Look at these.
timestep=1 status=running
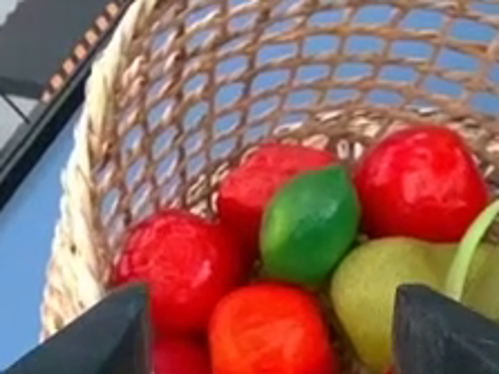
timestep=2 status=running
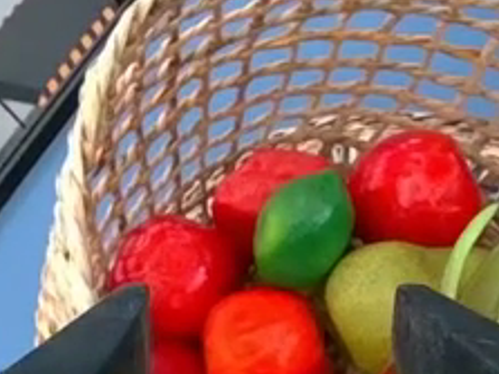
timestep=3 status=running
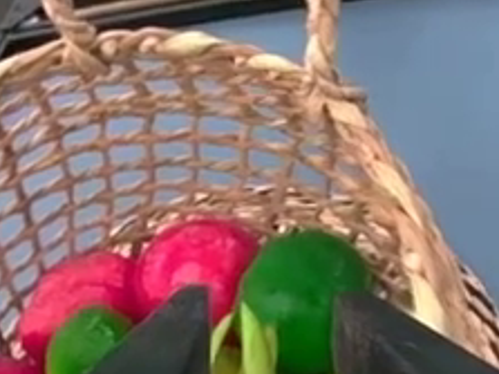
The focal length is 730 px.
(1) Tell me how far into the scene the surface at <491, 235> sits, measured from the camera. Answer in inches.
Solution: 17.0 in
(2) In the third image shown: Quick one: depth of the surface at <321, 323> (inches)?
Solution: 13.5 in
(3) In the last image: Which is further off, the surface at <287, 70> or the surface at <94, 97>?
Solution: the surface at <94, 97>
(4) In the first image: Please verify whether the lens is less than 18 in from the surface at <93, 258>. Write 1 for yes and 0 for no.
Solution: 1
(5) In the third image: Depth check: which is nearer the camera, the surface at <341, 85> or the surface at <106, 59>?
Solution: the surface at <341, 85>
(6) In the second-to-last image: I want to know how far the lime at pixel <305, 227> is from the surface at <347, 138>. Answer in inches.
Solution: 4.6 in
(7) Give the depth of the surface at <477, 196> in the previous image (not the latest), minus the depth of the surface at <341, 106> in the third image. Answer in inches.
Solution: 5.7 in
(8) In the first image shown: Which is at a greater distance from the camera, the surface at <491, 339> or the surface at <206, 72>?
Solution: the surface at <206, 72>
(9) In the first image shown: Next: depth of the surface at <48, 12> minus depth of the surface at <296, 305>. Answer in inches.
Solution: 81.5 in
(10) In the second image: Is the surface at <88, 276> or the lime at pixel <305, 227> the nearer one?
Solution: the surface at <88, 276>
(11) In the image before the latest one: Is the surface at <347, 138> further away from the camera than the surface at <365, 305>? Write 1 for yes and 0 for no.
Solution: 1
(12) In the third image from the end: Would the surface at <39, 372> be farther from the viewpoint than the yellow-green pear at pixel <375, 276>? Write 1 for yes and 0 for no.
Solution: 0
